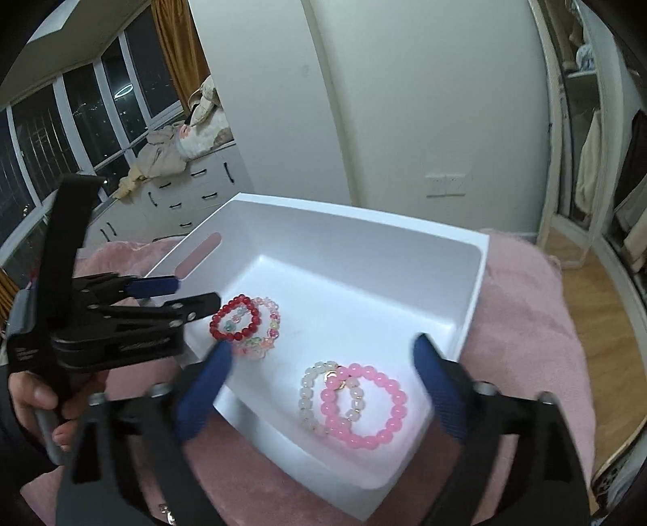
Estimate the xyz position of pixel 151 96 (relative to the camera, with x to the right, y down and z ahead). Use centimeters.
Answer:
(-157.0, -157.8, 142.5)

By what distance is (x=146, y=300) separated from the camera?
205 millimetres

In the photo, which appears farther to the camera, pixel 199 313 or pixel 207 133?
pixel 207 133

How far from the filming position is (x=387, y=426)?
0.534ft

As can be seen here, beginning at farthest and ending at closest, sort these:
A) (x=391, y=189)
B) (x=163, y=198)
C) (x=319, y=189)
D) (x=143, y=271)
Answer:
(x=163, y=198)
(x=391, y=189)
(x=319, y=189)
(x=143, y=271)

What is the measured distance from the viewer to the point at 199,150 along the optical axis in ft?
3.775

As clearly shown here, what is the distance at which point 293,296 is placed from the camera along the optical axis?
0.289 m

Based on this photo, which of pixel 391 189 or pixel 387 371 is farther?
pixel 391 189

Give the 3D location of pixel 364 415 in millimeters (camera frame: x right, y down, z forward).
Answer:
(33, 118, 175)

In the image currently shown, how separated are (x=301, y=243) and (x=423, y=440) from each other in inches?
8.87

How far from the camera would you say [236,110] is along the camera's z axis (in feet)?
2.342

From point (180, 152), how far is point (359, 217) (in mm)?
1463

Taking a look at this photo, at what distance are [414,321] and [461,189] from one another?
91.2cm

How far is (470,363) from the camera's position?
0.563 feet

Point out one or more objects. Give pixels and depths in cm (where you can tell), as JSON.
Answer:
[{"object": "bin", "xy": [464, 291]}, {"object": "blanket", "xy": [525, 323], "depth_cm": 17.3}]

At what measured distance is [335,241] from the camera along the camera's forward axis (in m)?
0.233

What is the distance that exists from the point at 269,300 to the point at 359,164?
80.7 centimetres

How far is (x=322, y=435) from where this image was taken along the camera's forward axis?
0.171m
